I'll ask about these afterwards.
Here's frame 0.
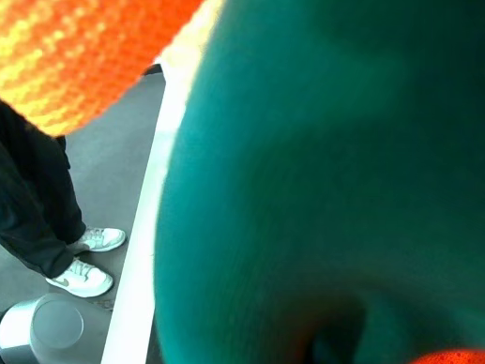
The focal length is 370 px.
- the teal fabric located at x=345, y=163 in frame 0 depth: 62 mm.
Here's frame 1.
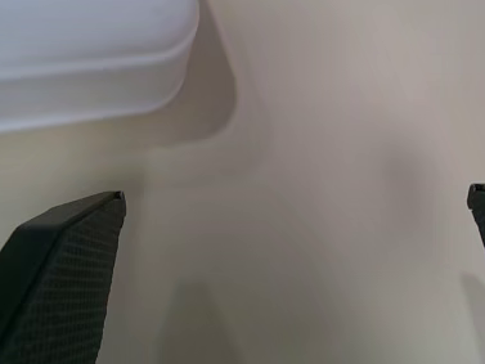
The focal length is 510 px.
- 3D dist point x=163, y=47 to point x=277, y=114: 46 mm.
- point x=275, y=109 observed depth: 142 mm.
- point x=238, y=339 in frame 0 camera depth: 64 mm.
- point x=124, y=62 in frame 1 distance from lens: 102 mm.
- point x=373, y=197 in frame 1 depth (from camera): 136 mm.
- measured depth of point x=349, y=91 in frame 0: 59 mm.
